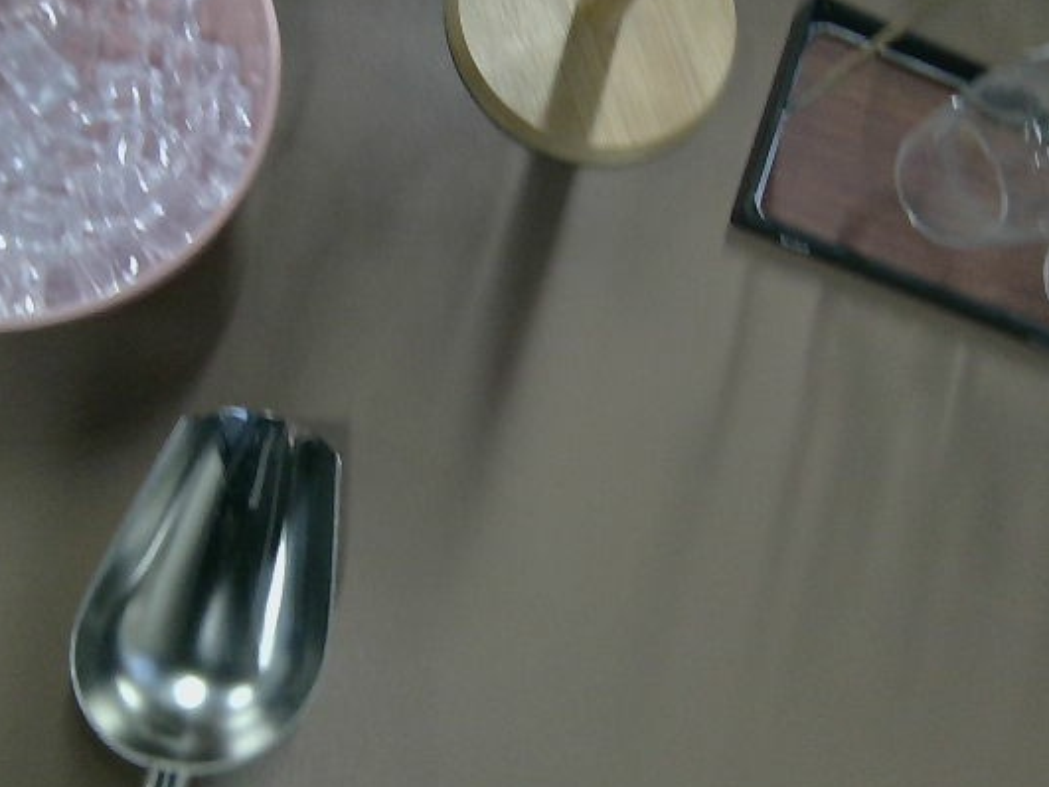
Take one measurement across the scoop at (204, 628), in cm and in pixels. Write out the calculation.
Physical size ≈ 14.6 cm
Endpoints: (140, 765), (297, 433)
Size in the image = √((297 - 140)² + (765 - 433)²) = 367 px
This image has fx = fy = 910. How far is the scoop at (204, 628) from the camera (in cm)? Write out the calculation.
Distance from the camera = focal length × physical size / size in the image = 910 × 14.6 / 367 = 36.2 cm
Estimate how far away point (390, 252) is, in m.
0.44
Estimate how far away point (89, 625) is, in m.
0.36
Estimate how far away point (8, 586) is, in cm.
38.7
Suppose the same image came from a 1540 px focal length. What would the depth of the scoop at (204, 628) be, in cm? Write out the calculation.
Distance from the camera = focal length × physical size / size in the image = 1540 × 14.6 / 367 = 61.3 cm
